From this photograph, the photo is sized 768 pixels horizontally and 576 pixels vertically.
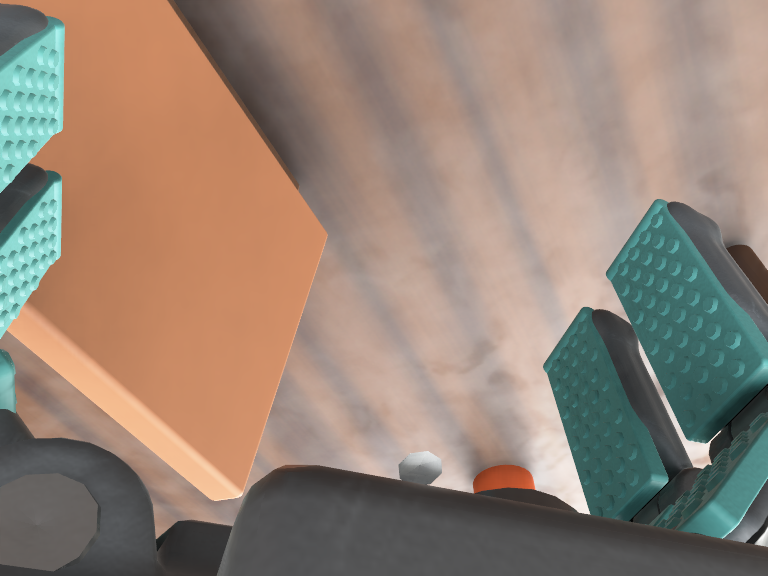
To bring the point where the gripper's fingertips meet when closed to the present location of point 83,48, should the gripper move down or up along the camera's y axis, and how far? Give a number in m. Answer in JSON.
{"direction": "up", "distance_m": 0.051}

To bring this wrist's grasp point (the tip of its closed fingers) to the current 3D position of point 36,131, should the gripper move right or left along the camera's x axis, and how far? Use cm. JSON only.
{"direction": "left", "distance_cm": 5.0}

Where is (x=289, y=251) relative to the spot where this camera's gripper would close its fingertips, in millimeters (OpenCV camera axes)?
(-28, 0, 105)

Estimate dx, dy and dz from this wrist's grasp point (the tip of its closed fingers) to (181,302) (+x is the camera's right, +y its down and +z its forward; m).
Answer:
(-0.050, 0.017, 0.048)

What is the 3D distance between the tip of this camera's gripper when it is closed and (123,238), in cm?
7.0

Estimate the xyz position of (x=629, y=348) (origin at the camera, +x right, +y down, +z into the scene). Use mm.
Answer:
(53, 13, 141)

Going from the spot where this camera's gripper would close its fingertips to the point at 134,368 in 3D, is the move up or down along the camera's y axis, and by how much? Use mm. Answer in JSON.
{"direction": "down", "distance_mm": 33}

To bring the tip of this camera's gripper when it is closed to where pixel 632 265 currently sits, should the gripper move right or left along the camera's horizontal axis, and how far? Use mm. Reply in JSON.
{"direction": "right", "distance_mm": 58}

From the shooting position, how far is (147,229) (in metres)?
0.179

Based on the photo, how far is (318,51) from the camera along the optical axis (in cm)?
27.8

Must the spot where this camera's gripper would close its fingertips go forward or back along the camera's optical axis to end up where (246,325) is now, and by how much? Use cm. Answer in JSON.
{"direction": "forward", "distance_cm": 7.2}

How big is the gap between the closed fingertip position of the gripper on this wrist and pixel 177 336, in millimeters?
71

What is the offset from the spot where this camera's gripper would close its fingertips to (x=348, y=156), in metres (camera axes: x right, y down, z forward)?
(-0.010, -0.049, 0.175)

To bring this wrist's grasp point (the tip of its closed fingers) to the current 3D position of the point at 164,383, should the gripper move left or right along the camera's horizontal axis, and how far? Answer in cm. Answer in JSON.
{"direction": "left", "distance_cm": 5.0}

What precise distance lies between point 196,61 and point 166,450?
0.414 ft

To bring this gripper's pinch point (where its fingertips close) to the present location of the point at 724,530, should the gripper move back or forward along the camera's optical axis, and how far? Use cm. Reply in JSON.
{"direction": "back", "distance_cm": 6.5}

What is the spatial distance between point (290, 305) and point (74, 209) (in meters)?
0.089

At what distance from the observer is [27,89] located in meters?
0.102

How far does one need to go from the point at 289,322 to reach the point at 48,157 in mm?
97

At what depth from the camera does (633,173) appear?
0.317m
